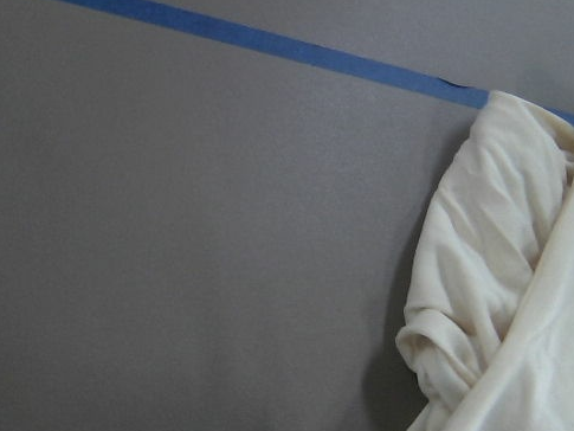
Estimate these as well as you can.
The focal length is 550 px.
Pixel (175, 388) is at a depth of 6 inches.
The range from the camera to pixel (171, 133) is 7 inches.
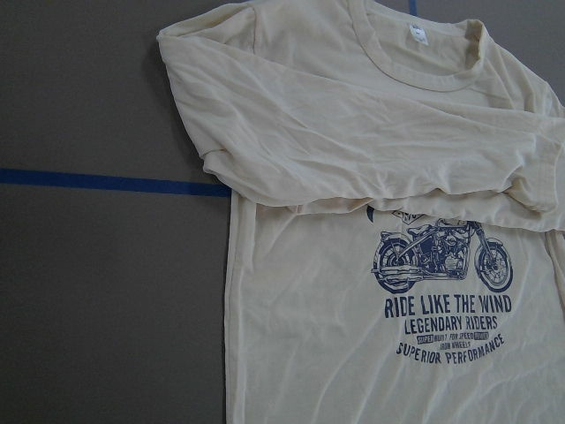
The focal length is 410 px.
Pixel (108, 140) is at a depth of 12 inches.
The range from the camera to pixel (321, 396) is 13 inches.
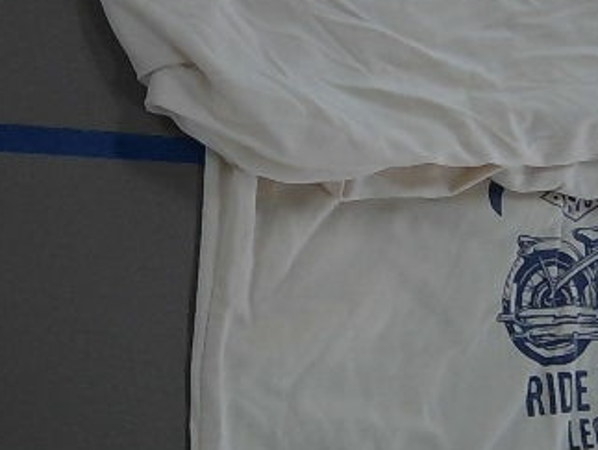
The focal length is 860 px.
Pixel (356, 369) is at a depth of 13 inches.
The range from the camera to pixel (291, 284) is 13 inches.
